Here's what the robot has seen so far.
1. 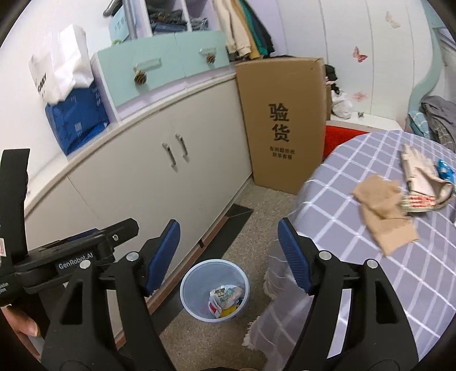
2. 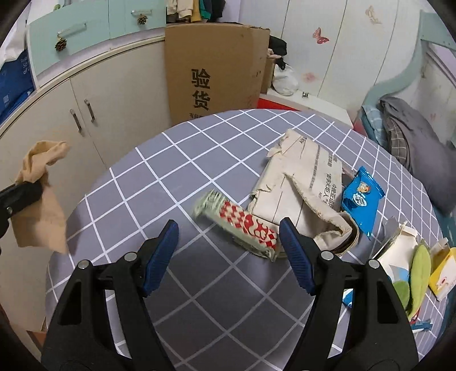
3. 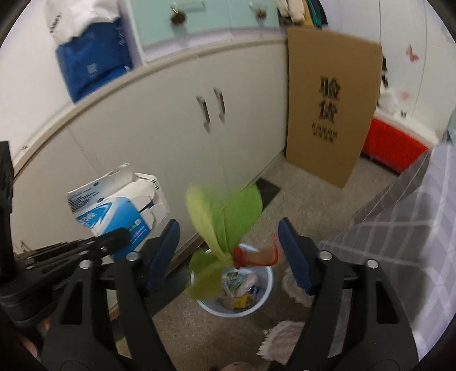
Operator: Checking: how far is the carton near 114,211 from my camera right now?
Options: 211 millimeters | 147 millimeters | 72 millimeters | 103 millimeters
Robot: 147 millimeters
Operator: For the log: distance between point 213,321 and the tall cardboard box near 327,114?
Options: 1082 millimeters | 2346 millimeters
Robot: 1082 millimeters
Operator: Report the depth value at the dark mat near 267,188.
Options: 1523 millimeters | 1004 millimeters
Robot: 1004 millimeters
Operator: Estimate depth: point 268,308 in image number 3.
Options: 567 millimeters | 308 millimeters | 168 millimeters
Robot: 567 millimeters
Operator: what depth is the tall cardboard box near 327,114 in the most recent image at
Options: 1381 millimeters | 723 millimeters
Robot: 723 millimeters
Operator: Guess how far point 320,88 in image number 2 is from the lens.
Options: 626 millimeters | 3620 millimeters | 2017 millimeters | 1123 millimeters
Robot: 1123 millimeters
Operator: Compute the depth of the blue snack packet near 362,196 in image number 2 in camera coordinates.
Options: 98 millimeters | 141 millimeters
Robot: 141 millimeters
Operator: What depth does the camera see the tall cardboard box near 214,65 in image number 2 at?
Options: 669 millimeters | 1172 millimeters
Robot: 669 millimeters
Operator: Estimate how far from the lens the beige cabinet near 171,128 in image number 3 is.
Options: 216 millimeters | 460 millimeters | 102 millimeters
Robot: 460 millimeters
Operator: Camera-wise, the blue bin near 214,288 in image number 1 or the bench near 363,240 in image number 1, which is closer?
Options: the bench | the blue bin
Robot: the bench
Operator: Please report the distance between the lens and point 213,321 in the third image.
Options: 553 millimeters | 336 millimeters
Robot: 553 millimeters
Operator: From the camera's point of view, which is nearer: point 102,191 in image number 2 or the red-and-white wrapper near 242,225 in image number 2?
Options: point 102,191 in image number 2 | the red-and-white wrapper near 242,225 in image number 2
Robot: the red-and-white wrapper near 242,225 in image number 2
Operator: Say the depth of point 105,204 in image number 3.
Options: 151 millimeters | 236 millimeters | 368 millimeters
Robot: 151 millimeters
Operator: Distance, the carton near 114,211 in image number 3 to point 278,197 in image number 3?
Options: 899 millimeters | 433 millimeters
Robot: 899 millimeters
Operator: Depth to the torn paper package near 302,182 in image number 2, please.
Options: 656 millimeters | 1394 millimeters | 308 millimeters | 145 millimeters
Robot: 145 millimeters
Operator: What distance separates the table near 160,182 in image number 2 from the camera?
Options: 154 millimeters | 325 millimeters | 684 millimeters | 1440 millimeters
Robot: 154 millimeters
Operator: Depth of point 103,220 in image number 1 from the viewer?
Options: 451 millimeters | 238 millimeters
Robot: 451 millimeters
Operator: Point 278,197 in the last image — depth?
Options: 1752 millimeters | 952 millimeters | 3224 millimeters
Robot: 952 millimeters
